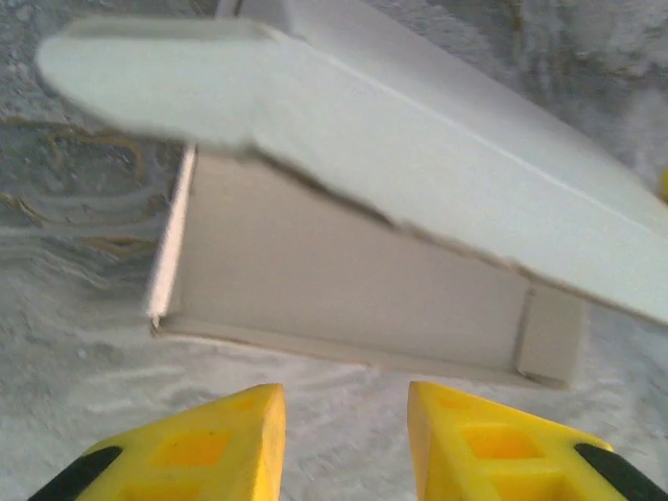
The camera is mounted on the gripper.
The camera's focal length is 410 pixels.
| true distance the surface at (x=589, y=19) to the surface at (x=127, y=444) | 35.0 cm |
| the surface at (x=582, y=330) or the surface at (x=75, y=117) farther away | the surface at (x=582, y=330) |
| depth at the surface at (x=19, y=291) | 13.2 cm |
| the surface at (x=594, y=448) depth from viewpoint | 6.2 cm |
